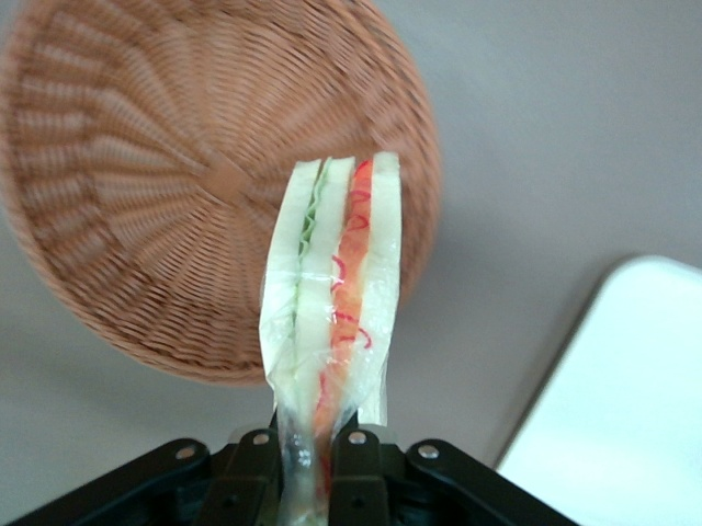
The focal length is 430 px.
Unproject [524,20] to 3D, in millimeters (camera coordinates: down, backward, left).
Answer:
(-164, -279, -113)

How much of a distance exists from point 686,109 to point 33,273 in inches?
20.45

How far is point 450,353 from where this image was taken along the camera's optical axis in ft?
1.183

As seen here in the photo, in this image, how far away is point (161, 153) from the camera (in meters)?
0.310

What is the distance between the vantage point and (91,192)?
32.2cm

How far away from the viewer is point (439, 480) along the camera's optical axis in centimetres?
9.8

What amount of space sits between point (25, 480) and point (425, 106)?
528mm

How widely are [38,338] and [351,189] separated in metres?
0.363

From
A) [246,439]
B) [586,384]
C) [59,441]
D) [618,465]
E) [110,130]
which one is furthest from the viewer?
[59,441]

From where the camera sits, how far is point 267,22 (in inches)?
10.89

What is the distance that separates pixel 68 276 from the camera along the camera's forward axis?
0.310 m

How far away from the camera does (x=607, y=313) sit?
1.111 ft

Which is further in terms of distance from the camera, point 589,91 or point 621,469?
point 621,469

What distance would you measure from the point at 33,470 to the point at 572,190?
0.568 meters

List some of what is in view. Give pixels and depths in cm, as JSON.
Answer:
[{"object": "sandwich", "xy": [335, 296], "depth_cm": 14.9}, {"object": "tray", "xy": [625, 406], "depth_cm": 36.5}, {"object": "basket", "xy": [165, 186], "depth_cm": 31.8}]

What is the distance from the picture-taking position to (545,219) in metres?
0.320

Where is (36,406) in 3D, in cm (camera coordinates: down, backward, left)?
(13.2, -40.7, 30.5)

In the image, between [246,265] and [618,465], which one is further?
[618,465]
